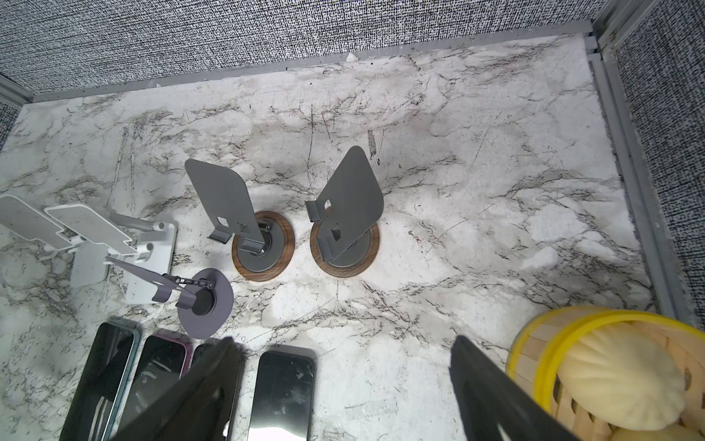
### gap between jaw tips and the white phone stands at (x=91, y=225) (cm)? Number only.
36.7

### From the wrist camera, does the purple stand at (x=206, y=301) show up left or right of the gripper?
left

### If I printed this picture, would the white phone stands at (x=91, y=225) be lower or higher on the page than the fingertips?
Higher.

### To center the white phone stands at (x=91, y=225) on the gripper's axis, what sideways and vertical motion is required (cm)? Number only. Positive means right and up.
[-30.6, -5.6]

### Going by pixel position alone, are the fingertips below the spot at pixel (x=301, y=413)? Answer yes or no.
No.

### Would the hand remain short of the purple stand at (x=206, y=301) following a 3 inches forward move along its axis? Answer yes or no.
Yes.

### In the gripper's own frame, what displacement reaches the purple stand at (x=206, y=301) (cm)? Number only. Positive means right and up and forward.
[-19.2, -16.6, 19.1]

